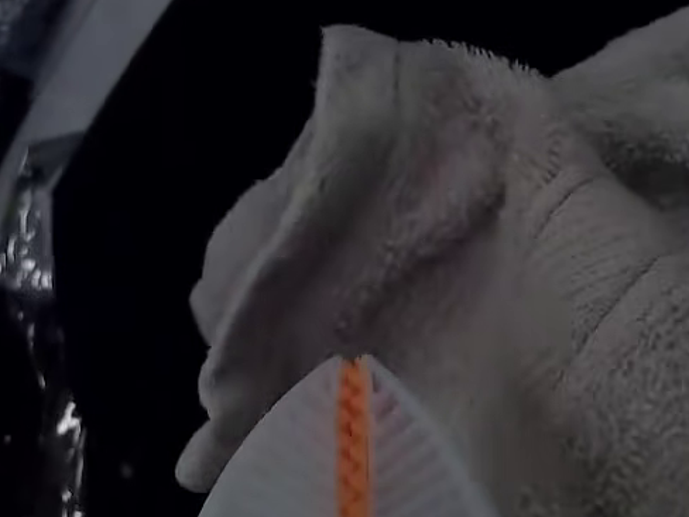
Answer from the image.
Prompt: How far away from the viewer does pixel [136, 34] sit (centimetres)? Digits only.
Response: 47.9

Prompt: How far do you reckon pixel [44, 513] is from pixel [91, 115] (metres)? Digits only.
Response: 0.302

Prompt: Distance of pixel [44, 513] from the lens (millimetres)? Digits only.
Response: 266

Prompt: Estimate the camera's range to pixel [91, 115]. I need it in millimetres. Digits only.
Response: 491

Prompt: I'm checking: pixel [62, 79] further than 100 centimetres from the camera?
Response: no

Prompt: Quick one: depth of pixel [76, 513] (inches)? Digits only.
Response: 10.1

